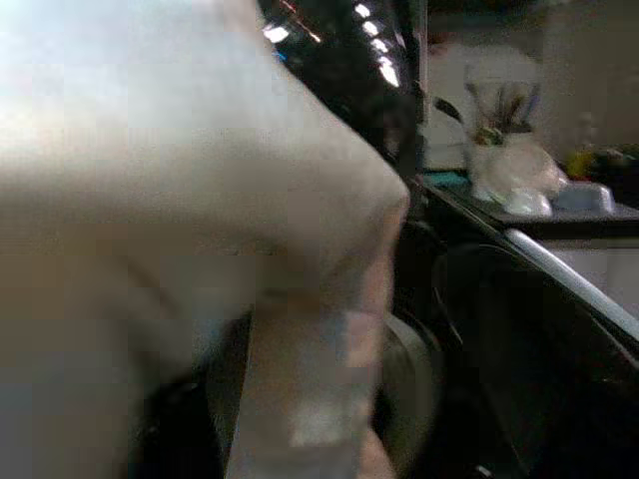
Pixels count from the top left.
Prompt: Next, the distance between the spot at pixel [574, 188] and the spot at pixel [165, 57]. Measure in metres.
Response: The Euclidean distance from the spot at pixel [574, 188] to the spot at pixel [165, 57] measures 0.979 metres.

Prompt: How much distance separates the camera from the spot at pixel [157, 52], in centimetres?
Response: From the viewpoint of this photo, the spot at pixel [157, 52] is 6.6 centimetres away.

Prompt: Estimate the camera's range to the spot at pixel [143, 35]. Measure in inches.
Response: From the lens, the spot at pixel [143, 35] is about 2.6 inches away.

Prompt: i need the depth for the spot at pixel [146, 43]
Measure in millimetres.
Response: The z-distance from the camera to the spot at pixel [146, 43] is 66 millimetres.

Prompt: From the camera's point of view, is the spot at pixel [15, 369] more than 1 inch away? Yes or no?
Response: yes

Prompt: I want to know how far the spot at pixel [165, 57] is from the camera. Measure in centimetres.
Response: The spot at pixel [165, 57] has a depth from the camera of 6.6 centimetres.

